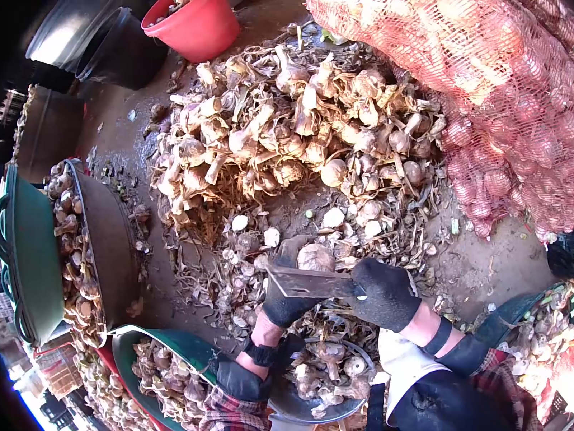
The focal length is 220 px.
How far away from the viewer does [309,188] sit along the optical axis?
48.7 cm

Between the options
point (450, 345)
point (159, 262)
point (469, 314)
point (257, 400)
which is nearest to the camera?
point (450, 345)

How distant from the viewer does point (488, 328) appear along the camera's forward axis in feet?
1.079

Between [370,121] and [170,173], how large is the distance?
0.410 metres

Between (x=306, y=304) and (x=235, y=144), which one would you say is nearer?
(x=306, y=304)

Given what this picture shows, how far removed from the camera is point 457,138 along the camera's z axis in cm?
32.7

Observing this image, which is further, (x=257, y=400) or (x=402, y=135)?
(x=402, y=135)

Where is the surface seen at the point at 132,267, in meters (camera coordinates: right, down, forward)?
(-0.539, 0.170, 0.609)

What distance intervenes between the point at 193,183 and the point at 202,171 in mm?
35

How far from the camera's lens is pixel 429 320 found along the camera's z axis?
22.5 cm

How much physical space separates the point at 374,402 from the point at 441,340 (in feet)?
0.648

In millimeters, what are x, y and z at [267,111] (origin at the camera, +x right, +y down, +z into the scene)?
(-36, -173, 341)

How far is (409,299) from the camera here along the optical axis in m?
0.241

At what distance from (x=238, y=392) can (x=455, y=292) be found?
1.745 ft

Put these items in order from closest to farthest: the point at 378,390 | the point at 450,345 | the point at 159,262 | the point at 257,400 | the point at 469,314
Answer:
the point at 450,345 → the point at 257,400 → the point at 378,390 → the point at 469,314 → the point at 159,262

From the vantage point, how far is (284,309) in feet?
0.901

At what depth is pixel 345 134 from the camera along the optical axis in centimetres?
42.8

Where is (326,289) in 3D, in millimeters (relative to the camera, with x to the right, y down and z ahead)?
(43, 83, 235)

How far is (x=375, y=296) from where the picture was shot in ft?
0.763

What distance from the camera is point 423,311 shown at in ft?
0.762

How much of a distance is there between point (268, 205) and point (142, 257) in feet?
1.554

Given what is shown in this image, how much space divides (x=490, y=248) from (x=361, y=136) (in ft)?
1.494

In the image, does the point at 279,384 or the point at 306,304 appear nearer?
the point at 306,304
